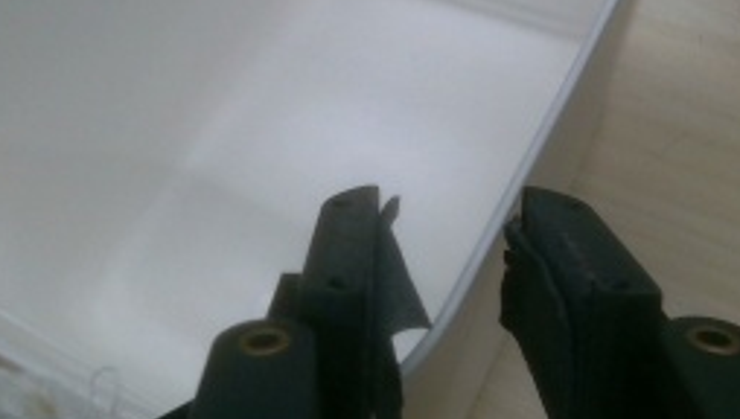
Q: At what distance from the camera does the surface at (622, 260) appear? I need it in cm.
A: 8.0 centimeters
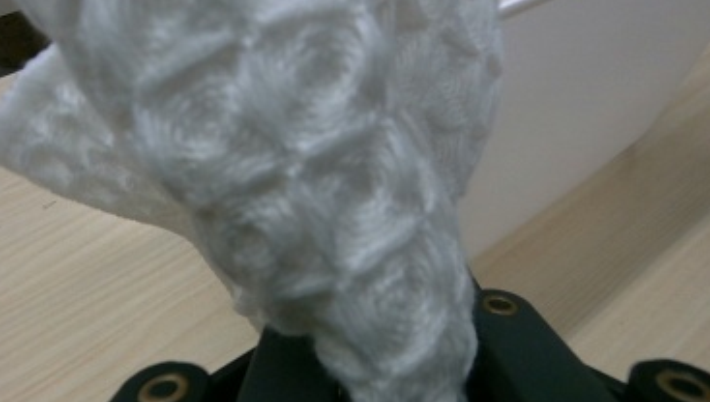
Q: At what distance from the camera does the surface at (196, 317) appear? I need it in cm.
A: 21.1 centimeters
